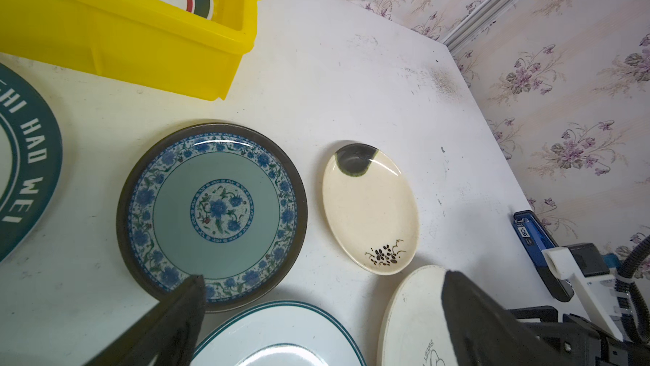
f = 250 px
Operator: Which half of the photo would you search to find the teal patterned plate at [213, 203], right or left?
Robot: left
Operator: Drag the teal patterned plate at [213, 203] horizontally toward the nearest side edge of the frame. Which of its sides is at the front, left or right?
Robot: left
